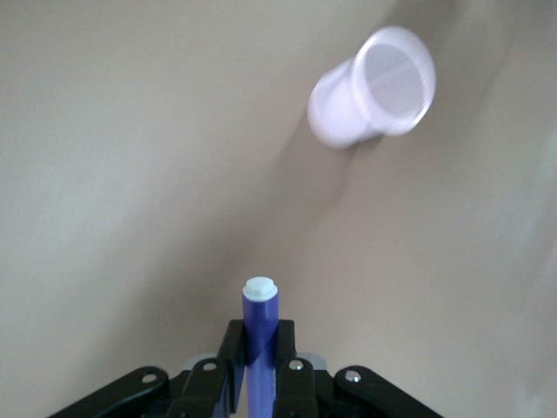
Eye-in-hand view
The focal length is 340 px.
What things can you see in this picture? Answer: White cup, purple pen-like object, black gripper, plain pale surface
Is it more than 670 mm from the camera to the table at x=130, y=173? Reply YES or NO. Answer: NO.
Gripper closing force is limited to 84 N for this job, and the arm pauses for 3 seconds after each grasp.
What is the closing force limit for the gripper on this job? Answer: The gripper's closing force is limited to 84 N.
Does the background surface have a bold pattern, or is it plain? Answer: It is a plain greyish-beige surface with only soft shadows on it.
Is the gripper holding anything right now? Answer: Yes, it has a purple, pen-like object with a pale end between its fingers.
